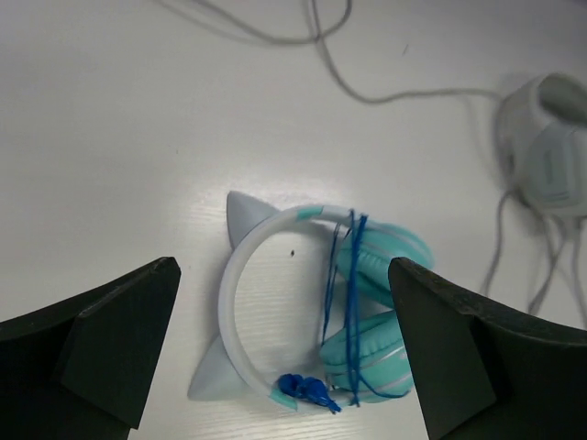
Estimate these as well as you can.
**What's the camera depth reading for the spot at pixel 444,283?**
about 11.0 cm

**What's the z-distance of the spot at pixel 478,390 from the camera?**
about 7.9 cm

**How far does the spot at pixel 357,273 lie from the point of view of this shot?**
about 29.8 cm

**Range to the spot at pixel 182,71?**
about 32.3 cm

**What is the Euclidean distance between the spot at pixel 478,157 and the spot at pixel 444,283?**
about 39.7 cm

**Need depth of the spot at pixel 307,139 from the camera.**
about 35.9 cm

